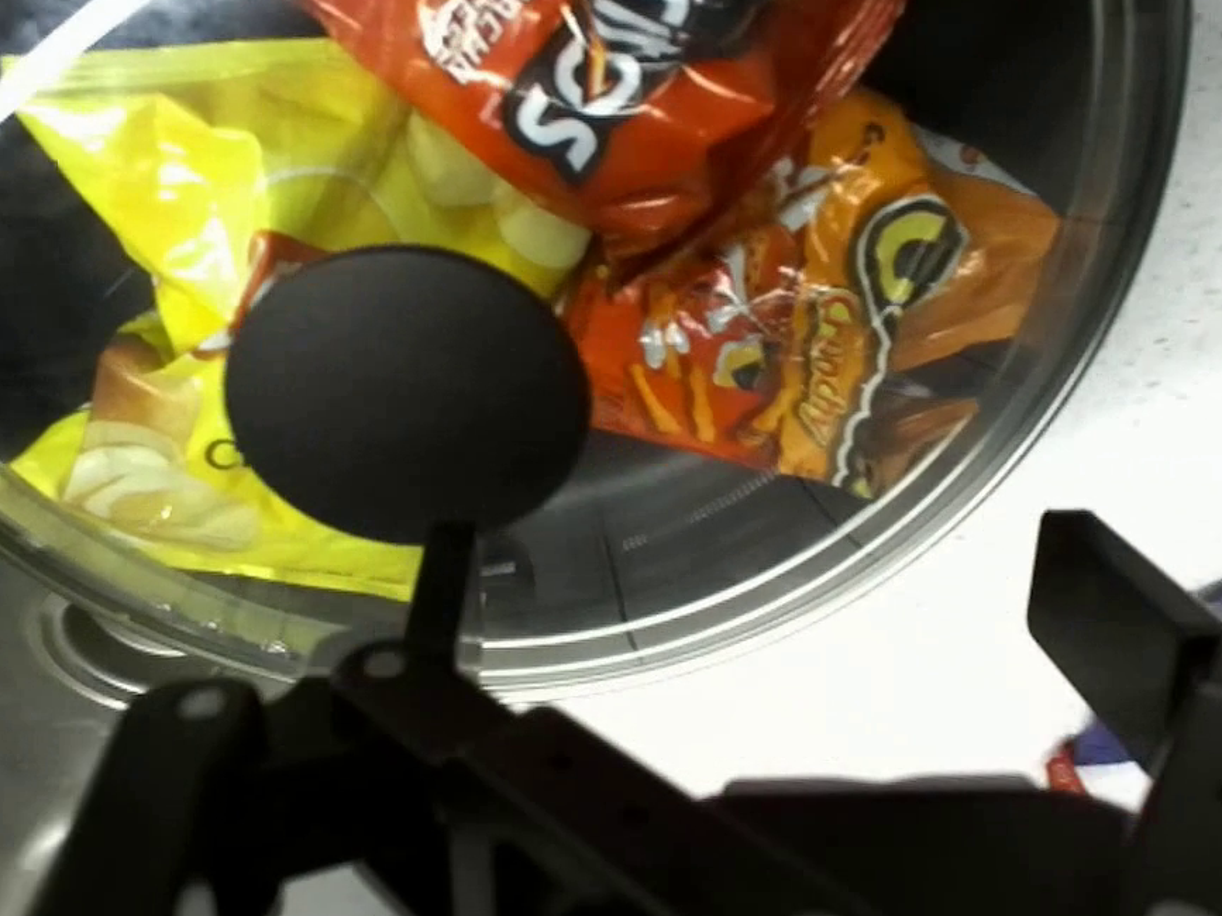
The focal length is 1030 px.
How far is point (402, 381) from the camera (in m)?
0.162
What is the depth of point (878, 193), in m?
0.202
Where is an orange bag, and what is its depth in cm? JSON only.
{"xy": [802, 313], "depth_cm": 21.7}
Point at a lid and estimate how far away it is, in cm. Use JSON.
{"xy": [1155, 130], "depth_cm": 19.6}
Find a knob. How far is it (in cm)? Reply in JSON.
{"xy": [408, 395], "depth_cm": 16.3}
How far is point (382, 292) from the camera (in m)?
0.156
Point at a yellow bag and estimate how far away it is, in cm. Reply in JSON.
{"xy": [203, 229], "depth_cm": 21.0}
